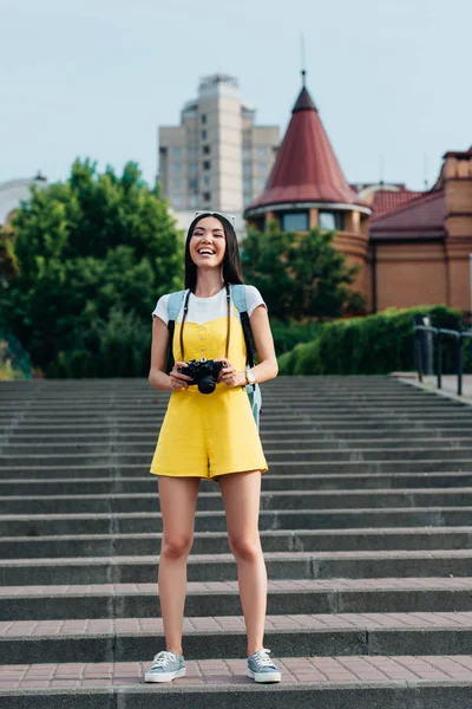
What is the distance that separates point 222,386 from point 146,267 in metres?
37.7

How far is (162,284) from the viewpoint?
1709 inches

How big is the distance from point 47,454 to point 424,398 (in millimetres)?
5693

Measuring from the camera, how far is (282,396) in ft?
52.1

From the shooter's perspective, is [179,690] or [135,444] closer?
[179,690]

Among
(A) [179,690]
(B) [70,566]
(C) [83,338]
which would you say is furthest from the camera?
(C) [83,338]

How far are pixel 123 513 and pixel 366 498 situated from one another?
73.1 inches

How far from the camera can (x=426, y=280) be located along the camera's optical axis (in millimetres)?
47969

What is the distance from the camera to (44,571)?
23.7ft

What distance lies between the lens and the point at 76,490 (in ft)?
32.5

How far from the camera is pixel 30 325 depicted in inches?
1732

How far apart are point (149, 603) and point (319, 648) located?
3.65 feet

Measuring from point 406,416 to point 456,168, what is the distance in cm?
3468

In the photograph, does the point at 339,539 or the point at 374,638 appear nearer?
the point at 374,638

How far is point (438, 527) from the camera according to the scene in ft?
27.2

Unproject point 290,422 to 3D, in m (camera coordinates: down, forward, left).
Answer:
(0.76, 13.31, -0.61)

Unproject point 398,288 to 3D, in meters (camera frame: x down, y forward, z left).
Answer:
(-2.64, 48.12, -6.53)

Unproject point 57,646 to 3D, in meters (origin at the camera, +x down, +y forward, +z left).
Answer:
(1.41, 5.78, 0.86)

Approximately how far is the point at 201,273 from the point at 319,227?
42124 mm

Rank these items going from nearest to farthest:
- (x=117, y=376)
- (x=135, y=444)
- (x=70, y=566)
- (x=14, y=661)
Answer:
(x=14, y=661) < (x=70, y=566) < (x=135, y=444) < (x=117, y=376)

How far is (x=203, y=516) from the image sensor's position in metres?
8.52

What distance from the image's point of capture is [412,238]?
47875mm

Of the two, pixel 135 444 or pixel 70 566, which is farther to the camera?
pixel 135 444
